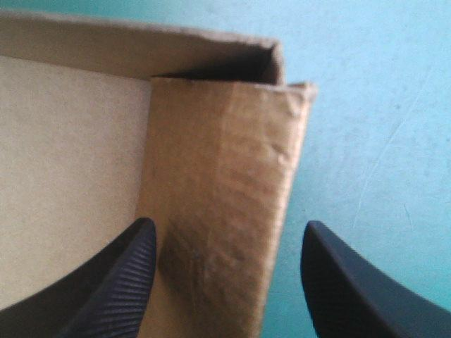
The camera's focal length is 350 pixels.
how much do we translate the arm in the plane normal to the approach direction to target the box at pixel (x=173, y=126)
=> left by 22mm, up by 34mm
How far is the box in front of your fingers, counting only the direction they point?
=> 30mm
